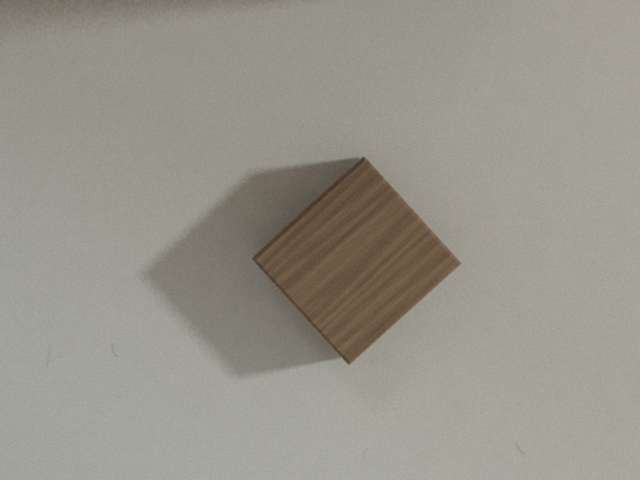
Tell me the distance between the camera and the block at (356, 260). I need it in centimeters. Round it. Number only. 53
What's the distance from my viewpoint to point (309, 226) in centimeters? Round it. Number only. 53
Give me the range from the camera to point (35, 268). I need it in centimeters. Round it. Number only. 55
